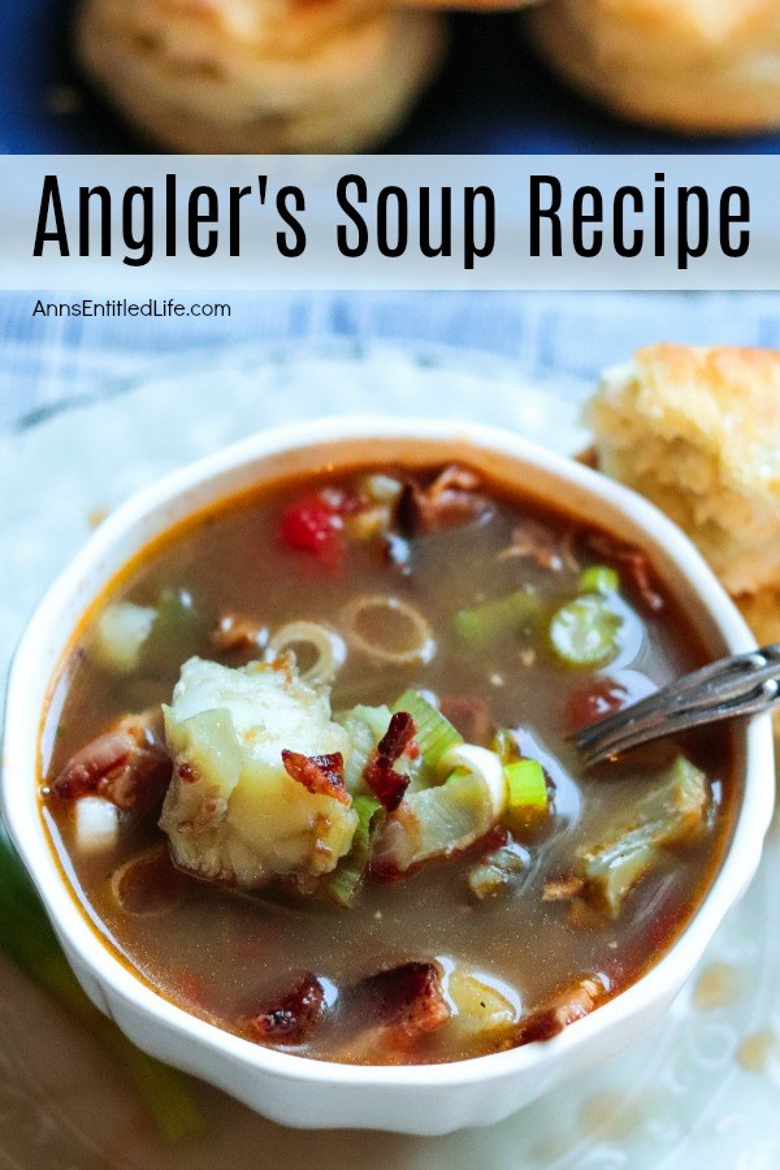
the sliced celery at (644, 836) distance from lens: 32 cm
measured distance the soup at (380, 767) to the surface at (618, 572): 7 cm
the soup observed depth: 30 cm
